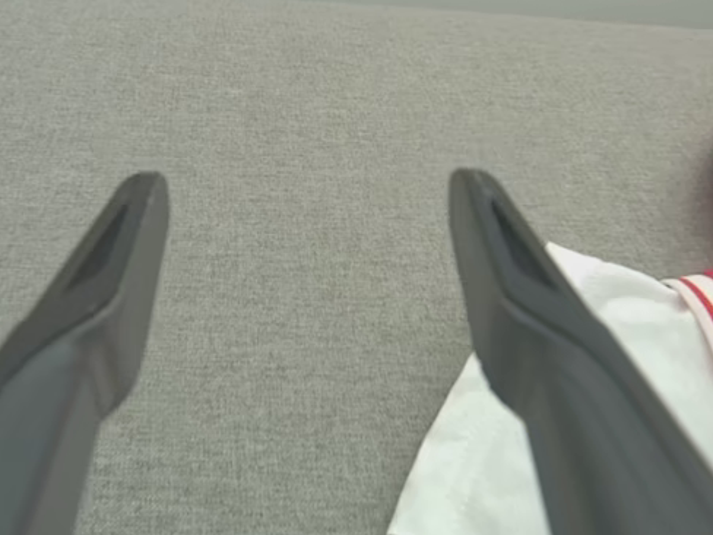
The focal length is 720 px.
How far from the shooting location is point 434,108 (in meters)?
0.35

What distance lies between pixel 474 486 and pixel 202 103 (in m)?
0.20

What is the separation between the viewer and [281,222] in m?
0.28

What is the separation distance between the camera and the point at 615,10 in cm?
71.3

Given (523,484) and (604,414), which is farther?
(523,484)

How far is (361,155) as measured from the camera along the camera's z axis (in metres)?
0.31

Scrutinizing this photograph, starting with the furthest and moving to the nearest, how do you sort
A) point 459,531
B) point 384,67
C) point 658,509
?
point 384,67, point 459,531, point 658,509

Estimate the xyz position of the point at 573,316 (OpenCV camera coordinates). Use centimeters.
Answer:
(2.3, 0.5, 8.2)

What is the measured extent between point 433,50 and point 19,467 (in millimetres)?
365

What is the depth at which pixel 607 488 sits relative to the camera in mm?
68

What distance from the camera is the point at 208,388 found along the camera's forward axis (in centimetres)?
22.7

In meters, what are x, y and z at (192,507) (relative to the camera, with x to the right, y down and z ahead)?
(-0.045, 0.065, 0.205)

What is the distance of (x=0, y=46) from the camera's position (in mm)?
331

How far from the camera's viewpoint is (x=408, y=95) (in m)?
0.35

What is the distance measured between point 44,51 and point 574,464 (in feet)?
1.11

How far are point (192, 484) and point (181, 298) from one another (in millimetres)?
63

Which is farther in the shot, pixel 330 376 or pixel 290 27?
pixel 290 27

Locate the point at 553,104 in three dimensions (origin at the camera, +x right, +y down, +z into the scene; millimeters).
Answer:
(99, -83, 366)

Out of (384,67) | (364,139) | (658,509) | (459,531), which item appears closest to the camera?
(658,509)

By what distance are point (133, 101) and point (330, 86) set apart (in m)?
0.10

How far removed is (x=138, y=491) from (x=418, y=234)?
0.14 m

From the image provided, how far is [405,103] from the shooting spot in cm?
34.6

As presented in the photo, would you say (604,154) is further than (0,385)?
Yes
